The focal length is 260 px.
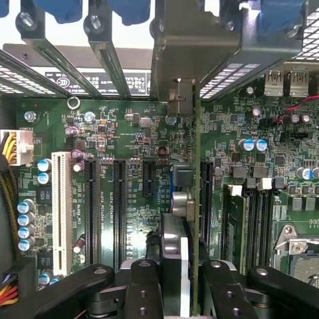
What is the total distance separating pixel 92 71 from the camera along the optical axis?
0.12 meters

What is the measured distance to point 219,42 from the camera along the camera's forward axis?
0.08m

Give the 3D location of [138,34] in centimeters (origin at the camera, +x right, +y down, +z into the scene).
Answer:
(-0.7, -3.9, 8.2)

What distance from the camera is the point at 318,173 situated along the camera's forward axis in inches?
7.45

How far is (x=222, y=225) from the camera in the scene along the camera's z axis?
0.20 metres

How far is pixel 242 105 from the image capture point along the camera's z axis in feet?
0.63

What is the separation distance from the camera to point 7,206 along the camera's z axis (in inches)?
7.16

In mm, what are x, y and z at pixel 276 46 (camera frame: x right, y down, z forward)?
(37, -36, 82)

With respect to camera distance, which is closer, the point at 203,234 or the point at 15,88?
the point at 15,88

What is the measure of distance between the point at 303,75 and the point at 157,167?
0.386 ft

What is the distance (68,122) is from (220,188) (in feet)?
0.40

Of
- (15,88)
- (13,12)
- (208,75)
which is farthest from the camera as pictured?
(15,88)

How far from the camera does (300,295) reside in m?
0.08

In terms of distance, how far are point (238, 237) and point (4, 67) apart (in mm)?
160

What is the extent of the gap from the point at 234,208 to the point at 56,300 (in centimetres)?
12.7

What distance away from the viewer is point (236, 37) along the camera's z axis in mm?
82

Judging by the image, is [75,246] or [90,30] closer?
[90,30]
